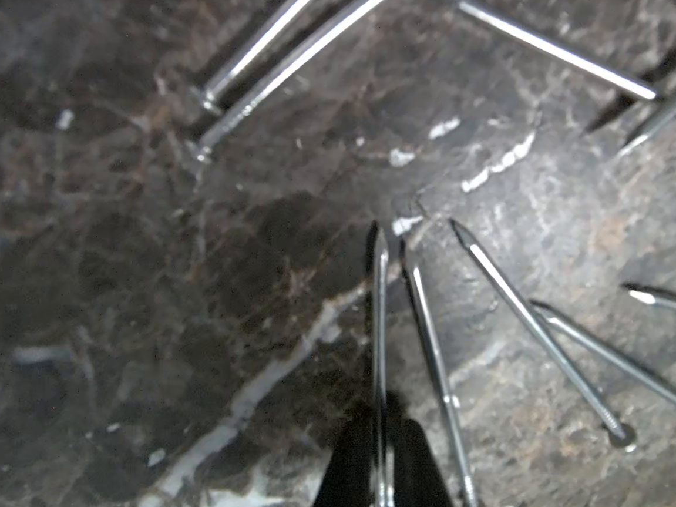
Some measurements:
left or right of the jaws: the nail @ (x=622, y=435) I'm going with right.
